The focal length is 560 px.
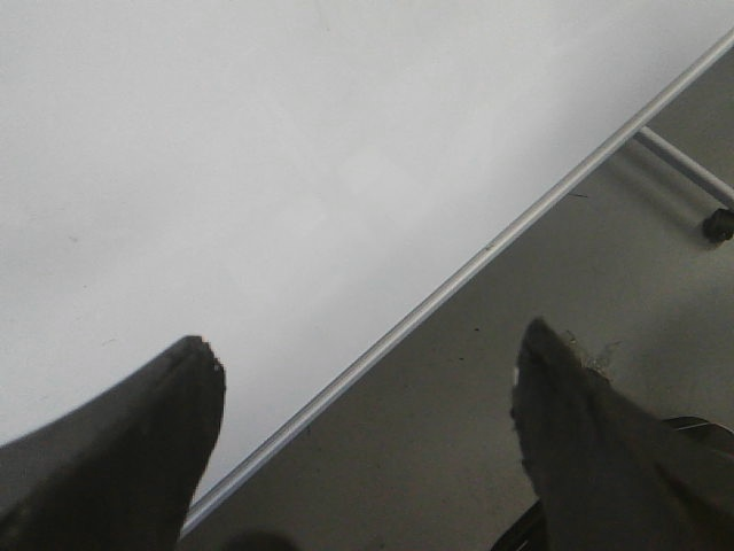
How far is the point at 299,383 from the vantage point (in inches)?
17.34

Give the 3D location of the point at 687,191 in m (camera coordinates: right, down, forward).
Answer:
(0.680, -0.125, 1.207)

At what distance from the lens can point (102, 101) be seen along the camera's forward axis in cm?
29.3

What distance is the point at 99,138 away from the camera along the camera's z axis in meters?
0.299

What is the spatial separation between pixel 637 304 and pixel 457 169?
856 millimetres

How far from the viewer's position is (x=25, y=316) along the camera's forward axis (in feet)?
1.032

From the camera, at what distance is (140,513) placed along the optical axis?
3.33 inches

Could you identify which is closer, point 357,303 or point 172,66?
point 172,66

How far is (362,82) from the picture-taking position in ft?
1.203

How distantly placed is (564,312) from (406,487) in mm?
461

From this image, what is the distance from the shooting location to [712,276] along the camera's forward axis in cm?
114.1

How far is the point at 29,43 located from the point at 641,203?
3.951 feet

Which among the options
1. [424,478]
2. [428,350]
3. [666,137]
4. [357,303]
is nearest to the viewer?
[357,303]

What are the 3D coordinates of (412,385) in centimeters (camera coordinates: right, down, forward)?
(8.8, 26.9, 112.0)

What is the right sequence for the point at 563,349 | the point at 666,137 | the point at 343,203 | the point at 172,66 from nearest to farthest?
the point at 563,349
the point at 172,66
the point at 343,203
the point at 666,137

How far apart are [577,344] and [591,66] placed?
30.15 inches

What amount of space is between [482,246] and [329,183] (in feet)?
0.558

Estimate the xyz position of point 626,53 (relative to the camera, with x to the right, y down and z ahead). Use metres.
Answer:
(0.220, -0.167, 0.483)

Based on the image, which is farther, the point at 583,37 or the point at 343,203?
the point at 583,37

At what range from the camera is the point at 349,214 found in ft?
1.316

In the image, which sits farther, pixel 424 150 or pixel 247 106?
pixel 424 150

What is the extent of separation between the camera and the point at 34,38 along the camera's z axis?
10.54 inches

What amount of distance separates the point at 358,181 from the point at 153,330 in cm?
16.6
